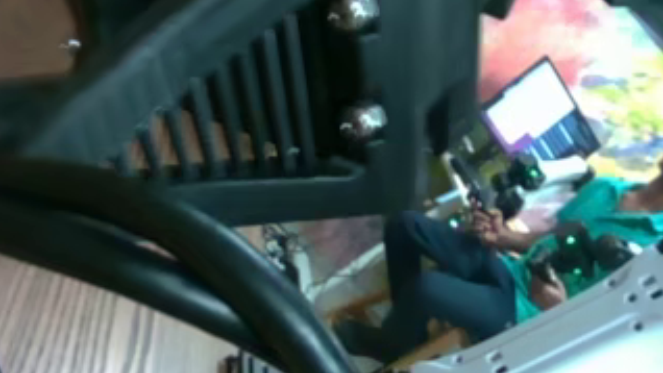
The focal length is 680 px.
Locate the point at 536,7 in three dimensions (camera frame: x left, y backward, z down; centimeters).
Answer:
(-76.1, -248.1, -66.2)

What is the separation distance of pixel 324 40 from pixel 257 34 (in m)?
0.017

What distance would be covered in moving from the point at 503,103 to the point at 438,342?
1.072m

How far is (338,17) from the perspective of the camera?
0.386ft

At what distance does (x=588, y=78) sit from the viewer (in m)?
2.553

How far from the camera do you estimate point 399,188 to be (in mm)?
137

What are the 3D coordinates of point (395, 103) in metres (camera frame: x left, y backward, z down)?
(-0.012, -0.128, -0.016)

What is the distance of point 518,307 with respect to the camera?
1.828 meters

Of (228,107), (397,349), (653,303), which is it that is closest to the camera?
(228,107)

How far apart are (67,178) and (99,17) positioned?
0.094 meters

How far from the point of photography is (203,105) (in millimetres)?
111

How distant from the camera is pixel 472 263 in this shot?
1.815m

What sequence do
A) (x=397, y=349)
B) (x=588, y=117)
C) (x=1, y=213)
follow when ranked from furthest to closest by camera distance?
(x=588, y=117), (x=397, y=349), (x=1, y=213)

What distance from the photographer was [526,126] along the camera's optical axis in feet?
8.214

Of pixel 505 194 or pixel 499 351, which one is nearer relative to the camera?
pixel 499 351

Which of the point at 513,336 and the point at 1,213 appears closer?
the point at 1,213

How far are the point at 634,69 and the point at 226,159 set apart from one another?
2.725 metres

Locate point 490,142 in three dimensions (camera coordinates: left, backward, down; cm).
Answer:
(-60.3, -252.3, -16.3)

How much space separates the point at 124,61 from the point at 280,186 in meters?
0.036

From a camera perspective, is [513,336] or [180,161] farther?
[513,336]

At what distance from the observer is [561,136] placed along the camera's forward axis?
250.8cm

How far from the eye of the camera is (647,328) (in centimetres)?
37.5
